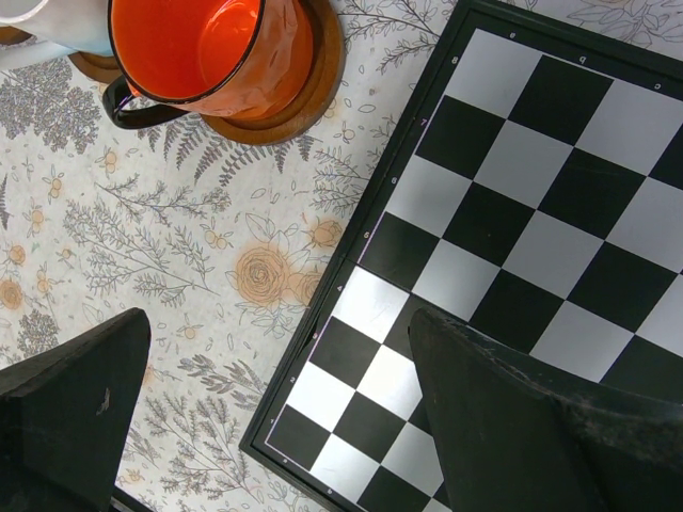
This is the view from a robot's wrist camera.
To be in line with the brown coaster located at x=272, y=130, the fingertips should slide 0.5cm to the left.
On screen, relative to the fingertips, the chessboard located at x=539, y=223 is higher.
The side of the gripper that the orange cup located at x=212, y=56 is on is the left.
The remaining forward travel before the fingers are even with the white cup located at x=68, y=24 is 19.4cm.
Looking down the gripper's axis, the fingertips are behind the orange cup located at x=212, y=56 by 21.4cm.
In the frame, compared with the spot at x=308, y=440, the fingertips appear higher.
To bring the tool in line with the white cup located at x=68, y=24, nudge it left.
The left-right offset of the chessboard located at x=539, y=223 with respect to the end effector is 13.7cm to the right.
